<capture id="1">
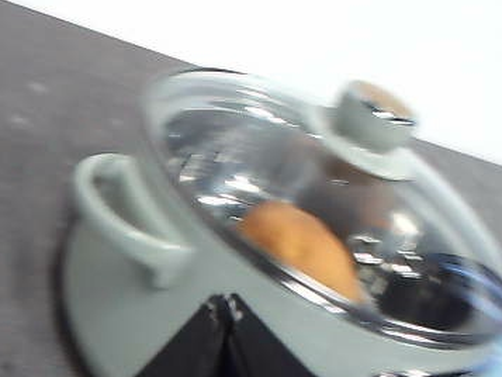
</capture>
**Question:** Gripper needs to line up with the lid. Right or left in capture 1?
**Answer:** right

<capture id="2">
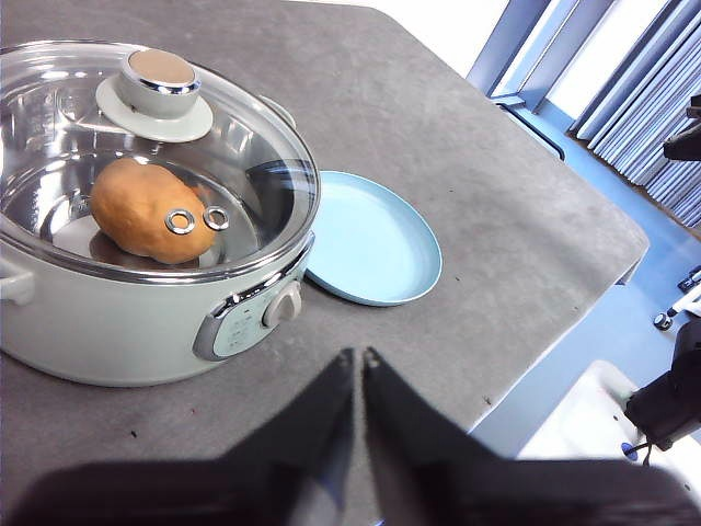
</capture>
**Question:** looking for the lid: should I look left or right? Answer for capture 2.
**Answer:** left

